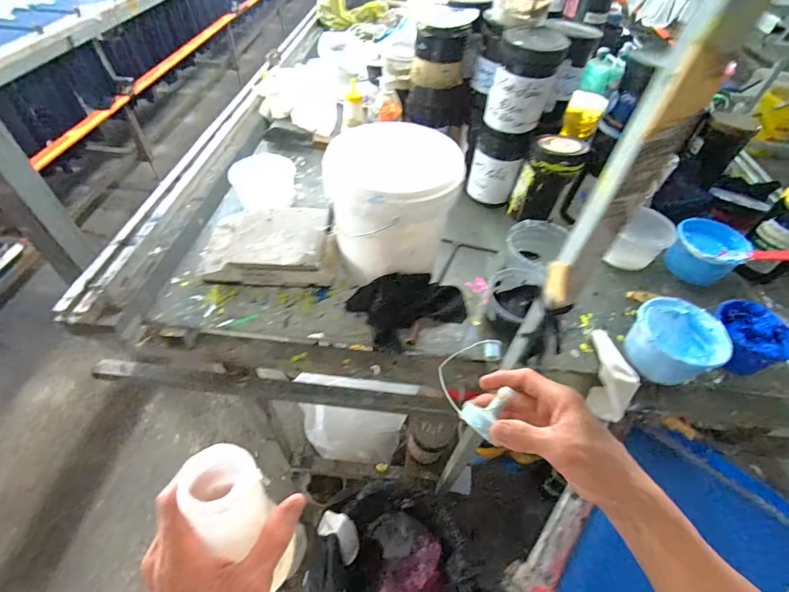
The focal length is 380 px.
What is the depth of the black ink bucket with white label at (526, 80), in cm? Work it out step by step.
Endpoints: (539, 26), (512, 134)
Actual size: about 21.2 cm
Size in the image = sqrt((539 - 512)^2 + (134 - 26)^2) = 111 px
Depth = focal length * actual size / size in the image = 380 * 21.2 / 111 = 72.6 cm
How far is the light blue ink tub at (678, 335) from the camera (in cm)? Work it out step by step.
Endpoints: (623, 343), (732, 343)
Actual size: about 17.8 cm
Size in the image = 732 - 623 = 109 px
Depth = focal length * actual size / size in the image = 380 * 17.8 / 109 = 62.1 cm
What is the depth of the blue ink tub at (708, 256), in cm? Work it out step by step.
Endpoints: (676, 227), (746, 258)
Actual size: about 15.3 cm
Size in the image = sqrt((746 - 676)^2 + (258 - 227)^2) = 77 px
Depth = focal length * actual size / size in the image = 380 * 15.3 / 77 = 75.5 cm
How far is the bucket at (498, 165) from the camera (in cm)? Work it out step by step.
Endpoints: (505, 132), (485, 205)
Actual size: about 16.9 cm
Size in the image = sqrt((505 - 485)^2 + (205 - 132)^2) = 76 px
Depth = focal length * actual size / size in the image = 380 * 16.9 / 76 = 84.5 cm
